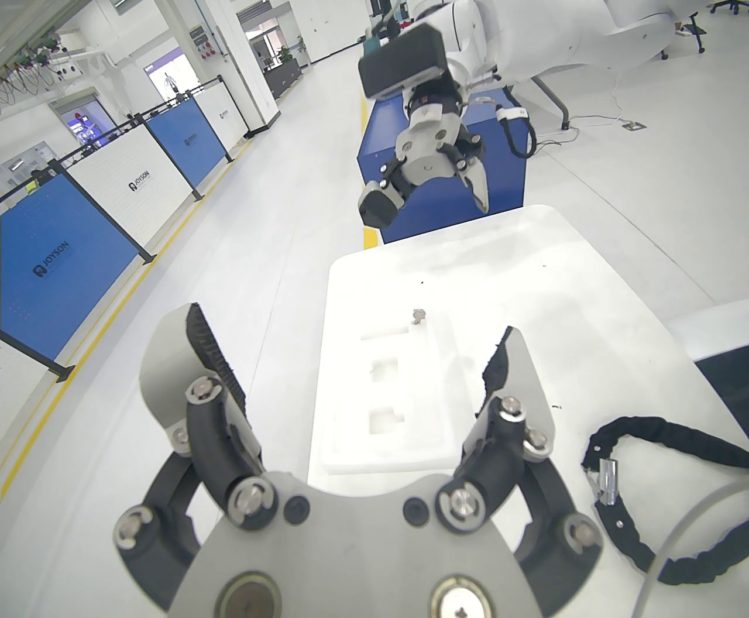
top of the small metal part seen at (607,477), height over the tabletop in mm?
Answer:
39
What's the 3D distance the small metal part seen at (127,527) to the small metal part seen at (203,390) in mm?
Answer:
36
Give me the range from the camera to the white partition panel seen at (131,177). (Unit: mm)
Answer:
3052
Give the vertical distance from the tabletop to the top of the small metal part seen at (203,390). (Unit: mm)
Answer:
391
